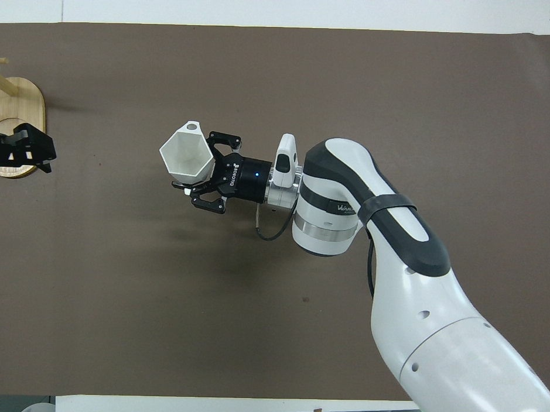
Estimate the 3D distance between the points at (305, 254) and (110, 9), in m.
0.691
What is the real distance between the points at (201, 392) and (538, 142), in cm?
90.2
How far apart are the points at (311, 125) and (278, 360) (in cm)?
50.6
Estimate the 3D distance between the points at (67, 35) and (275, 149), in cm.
52.5
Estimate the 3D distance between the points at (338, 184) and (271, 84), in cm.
42.5
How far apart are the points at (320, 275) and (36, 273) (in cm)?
59.9
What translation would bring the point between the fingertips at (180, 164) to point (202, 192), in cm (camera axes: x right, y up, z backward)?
4.2, -5.2, 0.7
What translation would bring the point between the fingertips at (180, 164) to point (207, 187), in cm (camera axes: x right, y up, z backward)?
5.1, -4.4, 3.1
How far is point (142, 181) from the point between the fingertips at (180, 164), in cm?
15.0
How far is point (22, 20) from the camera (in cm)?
88.6
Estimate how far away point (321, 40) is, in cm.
88.5
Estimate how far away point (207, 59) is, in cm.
88.3
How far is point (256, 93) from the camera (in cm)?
87.7
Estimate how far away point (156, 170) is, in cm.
85.7
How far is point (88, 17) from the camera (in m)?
0.888
